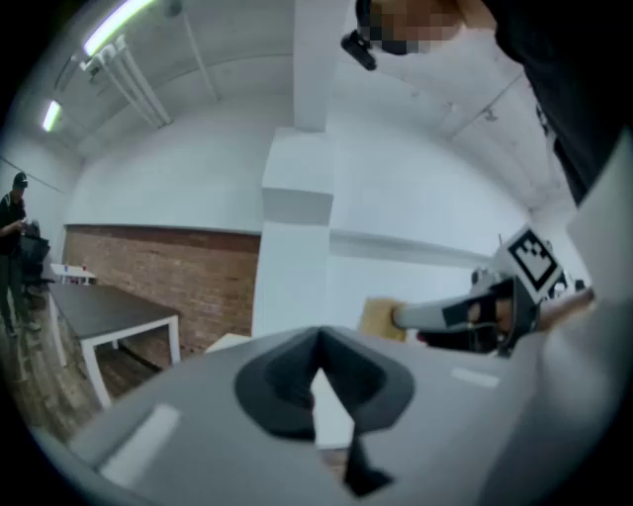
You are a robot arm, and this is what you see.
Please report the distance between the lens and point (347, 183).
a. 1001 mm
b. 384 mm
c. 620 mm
a
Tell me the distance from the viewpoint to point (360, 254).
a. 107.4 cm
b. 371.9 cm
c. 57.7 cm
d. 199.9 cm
a
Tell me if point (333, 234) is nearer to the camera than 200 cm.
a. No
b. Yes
b
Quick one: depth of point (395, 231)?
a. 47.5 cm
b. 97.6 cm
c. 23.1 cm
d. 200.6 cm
b
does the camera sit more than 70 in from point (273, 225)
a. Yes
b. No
b
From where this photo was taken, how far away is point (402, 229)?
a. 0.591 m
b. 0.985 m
b
